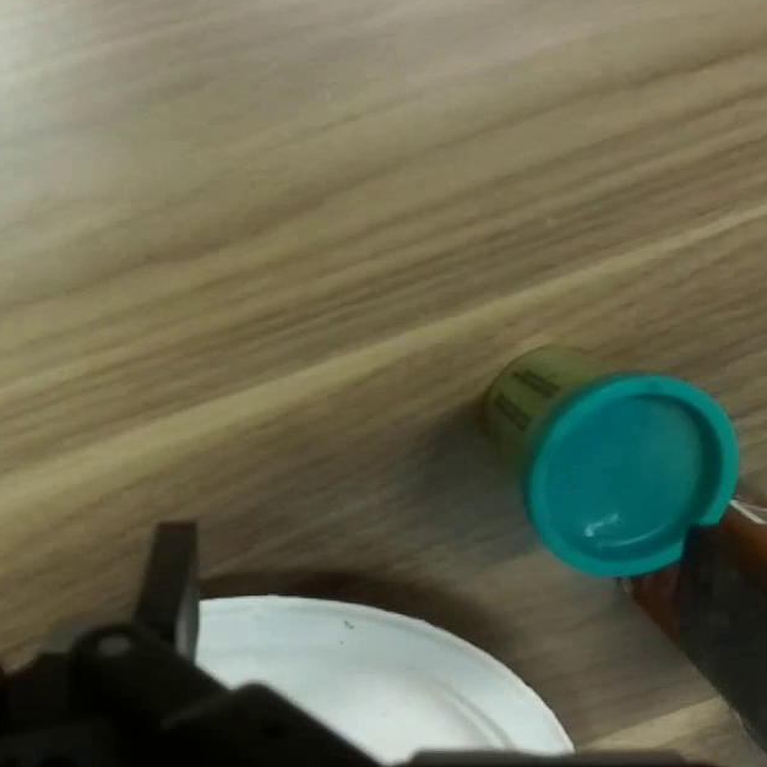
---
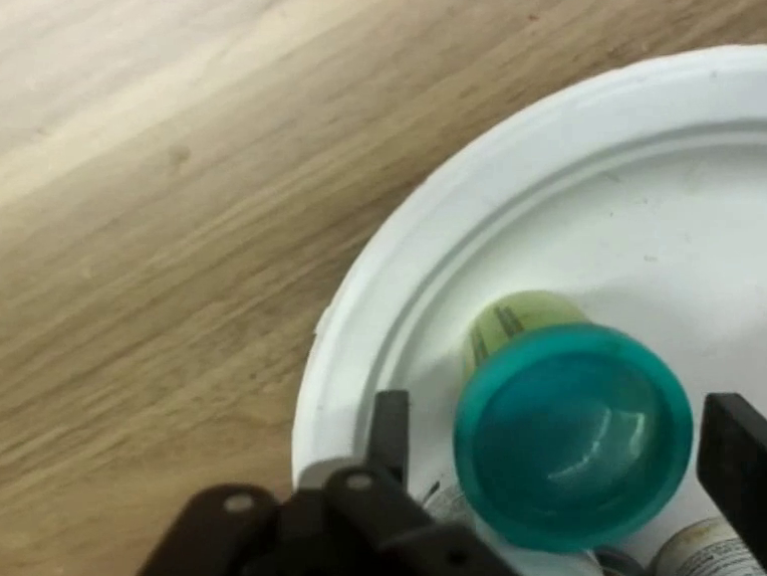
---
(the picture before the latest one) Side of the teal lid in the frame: right.
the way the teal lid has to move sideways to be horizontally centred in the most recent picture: left.
